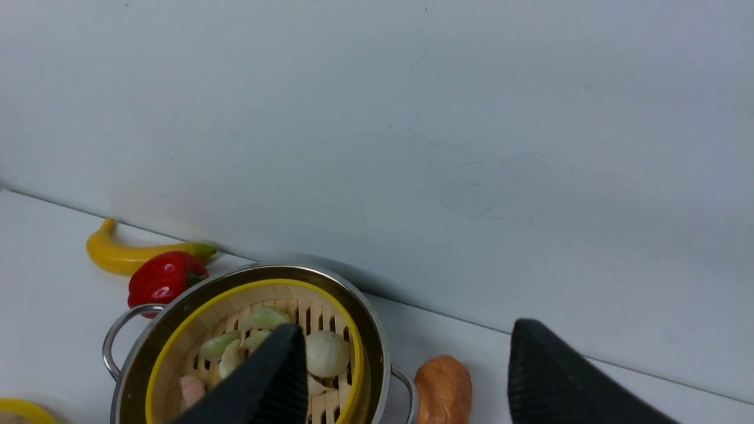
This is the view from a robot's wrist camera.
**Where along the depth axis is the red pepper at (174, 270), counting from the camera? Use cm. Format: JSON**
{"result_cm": 63.3}

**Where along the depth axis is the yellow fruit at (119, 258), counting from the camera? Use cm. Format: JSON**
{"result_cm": 69.2}

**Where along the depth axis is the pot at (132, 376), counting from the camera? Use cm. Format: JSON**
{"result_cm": 54.5}

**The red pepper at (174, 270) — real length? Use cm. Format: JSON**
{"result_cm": 9.2}

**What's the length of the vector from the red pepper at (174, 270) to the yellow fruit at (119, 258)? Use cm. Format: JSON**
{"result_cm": 11.1}

